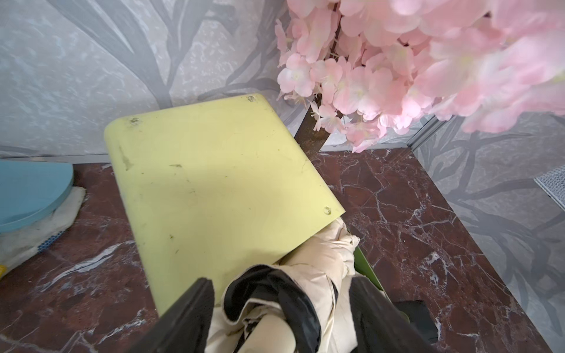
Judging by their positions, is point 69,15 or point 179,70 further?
point 179,70

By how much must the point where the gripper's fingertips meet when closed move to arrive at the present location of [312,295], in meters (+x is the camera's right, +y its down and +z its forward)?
(0.023, 0.031, 0.048)

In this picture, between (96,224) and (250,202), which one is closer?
(250,202)

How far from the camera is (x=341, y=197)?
0.522m

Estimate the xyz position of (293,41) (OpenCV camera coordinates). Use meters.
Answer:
(0.015, -0.153, 0.240)

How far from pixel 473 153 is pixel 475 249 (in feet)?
0.878

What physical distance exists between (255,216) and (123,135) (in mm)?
146

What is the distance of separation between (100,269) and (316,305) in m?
0.363

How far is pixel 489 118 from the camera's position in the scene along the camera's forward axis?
10.5 centimetres

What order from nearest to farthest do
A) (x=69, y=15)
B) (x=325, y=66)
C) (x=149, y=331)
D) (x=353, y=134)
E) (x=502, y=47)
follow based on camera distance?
(x=149, y=331) → (x=502, y=47) → (x=325, y=66) → (x=353, y=134) → (x=69, y=15)

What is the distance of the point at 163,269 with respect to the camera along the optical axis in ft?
0.490

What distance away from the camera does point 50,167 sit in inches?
14.25

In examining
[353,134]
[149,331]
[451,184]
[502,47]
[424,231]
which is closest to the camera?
[149,331]

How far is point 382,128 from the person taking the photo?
0.694 ft

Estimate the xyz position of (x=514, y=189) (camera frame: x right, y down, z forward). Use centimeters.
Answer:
(63.6, 3.6, 53.8)

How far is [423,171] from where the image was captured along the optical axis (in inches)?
26.55

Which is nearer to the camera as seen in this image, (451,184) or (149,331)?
(149,331)

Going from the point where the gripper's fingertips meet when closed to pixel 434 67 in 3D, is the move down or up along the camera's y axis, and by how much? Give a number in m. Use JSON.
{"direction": "up", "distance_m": 0.101}

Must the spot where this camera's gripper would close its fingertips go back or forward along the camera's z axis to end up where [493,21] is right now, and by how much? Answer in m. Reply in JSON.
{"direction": "back", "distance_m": 0.017}

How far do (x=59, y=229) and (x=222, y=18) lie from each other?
0.412m

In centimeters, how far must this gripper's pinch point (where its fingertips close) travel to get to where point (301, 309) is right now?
5.3

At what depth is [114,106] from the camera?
1.192ft

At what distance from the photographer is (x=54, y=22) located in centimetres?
25.7

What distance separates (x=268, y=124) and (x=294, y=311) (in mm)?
191

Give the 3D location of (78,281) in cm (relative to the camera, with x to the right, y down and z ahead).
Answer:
(-31.0, 15.1, 30.0)

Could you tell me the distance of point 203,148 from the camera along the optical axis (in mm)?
206

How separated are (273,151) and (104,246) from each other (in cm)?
33.6
